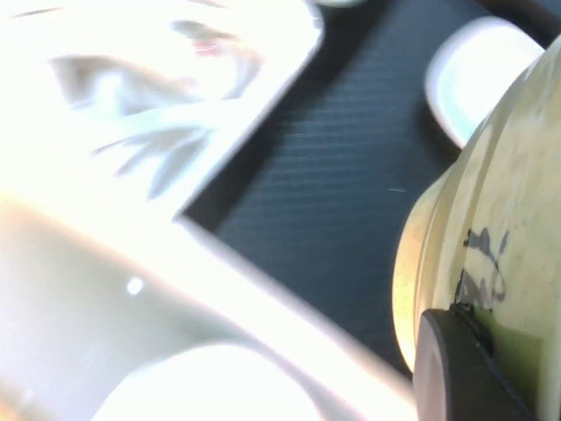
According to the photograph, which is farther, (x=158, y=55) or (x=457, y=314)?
(x=158, y=55)

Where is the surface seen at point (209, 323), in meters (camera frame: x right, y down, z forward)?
(-0.055, 0.088, 0.406)

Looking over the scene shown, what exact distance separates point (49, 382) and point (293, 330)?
0.184m

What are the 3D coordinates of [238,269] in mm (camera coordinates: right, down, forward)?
(-34, 48, 426)

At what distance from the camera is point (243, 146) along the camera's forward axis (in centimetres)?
46.3

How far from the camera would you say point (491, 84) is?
49.9 cm

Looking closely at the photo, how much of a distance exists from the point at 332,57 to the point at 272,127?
0.094 meters

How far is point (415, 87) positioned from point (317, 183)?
13.8cm

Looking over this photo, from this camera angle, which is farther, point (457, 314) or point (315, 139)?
point (315, 139)

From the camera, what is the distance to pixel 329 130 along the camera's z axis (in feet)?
1.574

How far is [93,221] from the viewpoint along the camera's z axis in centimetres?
41.9

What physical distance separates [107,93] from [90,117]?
0.083 feet

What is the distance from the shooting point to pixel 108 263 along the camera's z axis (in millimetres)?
410

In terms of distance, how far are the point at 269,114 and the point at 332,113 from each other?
0.190ft

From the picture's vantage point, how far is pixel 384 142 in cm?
48.1

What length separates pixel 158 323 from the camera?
1.319 feet

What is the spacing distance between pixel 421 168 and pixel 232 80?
185 millimetres

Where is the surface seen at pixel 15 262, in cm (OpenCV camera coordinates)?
(-20.3, 4.0, 40.3)

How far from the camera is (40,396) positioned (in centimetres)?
37.9

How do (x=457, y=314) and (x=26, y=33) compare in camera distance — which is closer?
(x=457, y=314)

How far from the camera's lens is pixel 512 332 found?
3.68 inches
